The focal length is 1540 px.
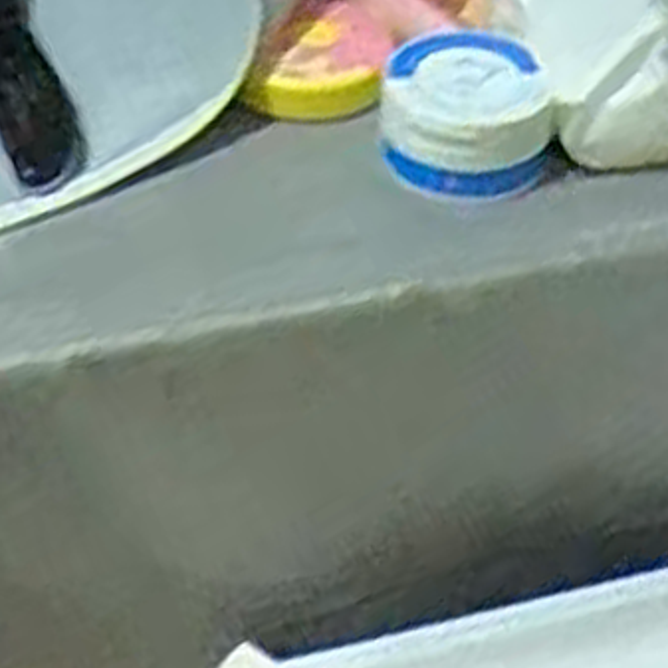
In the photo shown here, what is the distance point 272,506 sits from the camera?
2.053 feet

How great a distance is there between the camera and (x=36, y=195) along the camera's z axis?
59.1 cm

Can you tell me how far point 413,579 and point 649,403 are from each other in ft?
0.42

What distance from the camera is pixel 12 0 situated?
692 mm

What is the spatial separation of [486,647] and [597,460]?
9.8cm

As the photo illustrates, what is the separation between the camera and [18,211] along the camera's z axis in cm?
58.7

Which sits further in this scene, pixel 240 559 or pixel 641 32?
pixel 240 559

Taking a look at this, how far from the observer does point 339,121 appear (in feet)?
2.05

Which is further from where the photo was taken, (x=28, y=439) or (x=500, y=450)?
(x=500, y=450)

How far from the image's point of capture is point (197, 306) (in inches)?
21.73

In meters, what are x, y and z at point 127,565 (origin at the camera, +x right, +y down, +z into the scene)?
(-0.083, 0.094, 0.629)

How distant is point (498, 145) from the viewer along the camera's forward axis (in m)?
0.60

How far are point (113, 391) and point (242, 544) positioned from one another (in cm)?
11.3

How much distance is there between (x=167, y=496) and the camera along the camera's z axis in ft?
1.99

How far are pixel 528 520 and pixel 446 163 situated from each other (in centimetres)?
17.0

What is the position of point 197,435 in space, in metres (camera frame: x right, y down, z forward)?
(-0.052, 0.038, 0.585)

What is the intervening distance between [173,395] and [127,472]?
0.04 meters

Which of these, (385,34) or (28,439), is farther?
(385,34)

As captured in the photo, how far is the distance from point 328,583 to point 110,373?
0.551 feet

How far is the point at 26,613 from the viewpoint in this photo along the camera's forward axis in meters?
0.63

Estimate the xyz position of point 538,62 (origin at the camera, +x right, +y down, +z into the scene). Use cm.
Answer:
(8.1, -10.8, 60.5)
